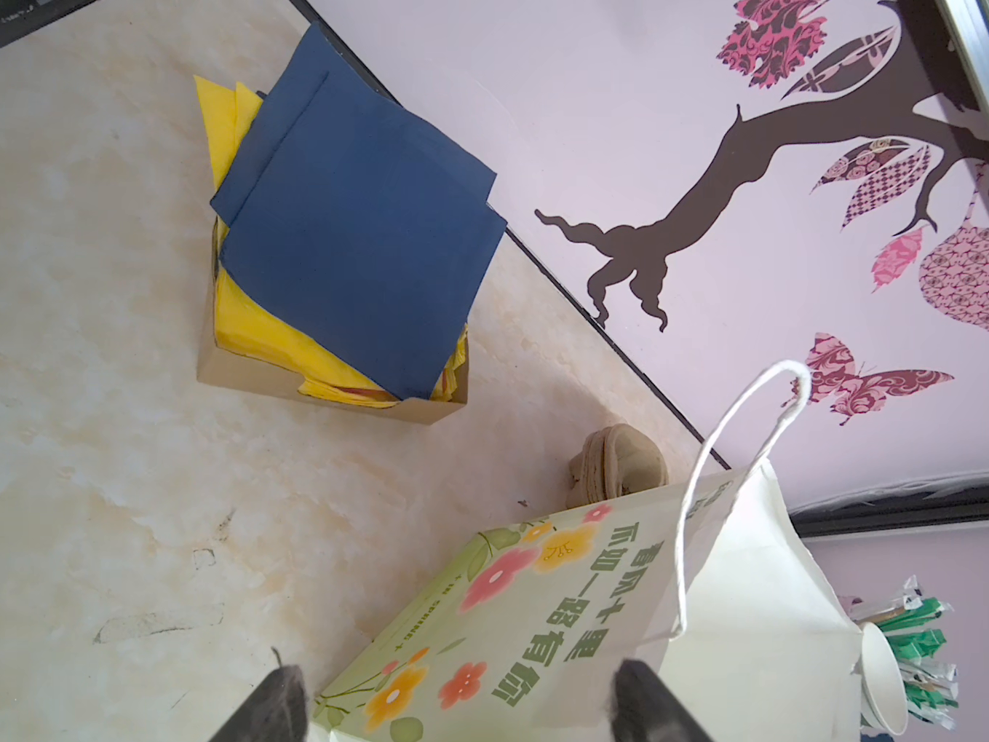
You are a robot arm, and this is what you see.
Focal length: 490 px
**Across and up/down, how far is the bag @ (x=459, y=723) from where the TCP is pointing? No need to be exact.**
4 mm right, 128 mm down

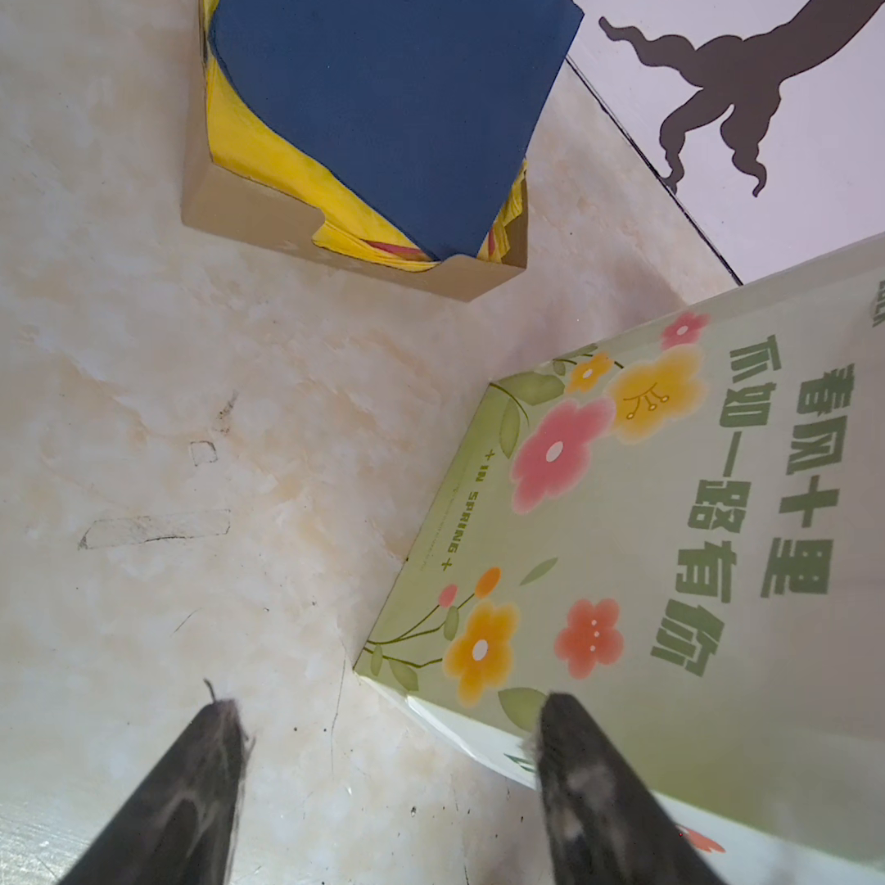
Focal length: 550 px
**Across and up/down, how far is the brown box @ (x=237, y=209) from where the TCP is pointing? No need to be exact.**
72 mm left, 52 mm up

